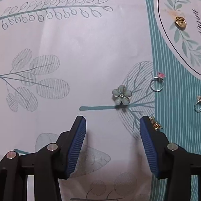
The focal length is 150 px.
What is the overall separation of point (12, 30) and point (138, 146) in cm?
22.1

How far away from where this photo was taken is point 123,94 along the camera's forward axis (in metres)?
0.159

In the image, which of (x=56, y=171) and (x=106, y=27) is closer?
(x=56, y=171)

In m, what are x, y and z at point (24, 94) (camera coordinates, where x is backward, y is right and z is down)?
(-0.155, -0.089, -0.004)

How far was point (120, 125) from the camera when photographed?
0.158 m

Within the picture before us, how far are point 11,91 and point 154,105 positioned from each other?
0.174m

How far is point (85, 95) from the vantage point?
0.158m

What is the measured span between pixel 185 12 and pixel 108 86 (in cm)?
17.1

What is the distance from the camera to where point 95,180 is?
15.6 cm

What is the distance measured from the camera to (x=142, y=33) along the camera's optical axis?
162 millimetres

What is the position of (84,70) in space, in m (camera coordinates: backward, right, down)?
(-0.158, -0.018, -0.033)

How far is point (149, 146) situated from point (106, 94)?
0.082m

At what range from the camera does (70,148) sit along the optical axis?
85 millimetres

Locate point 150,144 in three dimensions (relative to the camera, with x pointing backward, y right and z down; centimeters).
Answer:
(-8.7, 3.1, 2.9)

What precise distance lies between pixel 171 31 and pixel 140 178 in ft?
0.644

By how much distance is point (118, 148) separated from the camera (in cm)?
15.8

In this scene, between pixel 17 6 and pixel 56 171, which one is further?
pixel 17 6

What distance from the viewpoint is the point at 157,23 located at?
16.3 centimetres

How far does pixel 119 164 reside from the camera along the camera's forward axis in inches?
6.19

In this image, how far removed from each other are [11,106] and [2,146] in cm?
5.8

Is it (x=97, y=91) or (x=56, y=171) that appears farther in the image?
(x=97, y=91)
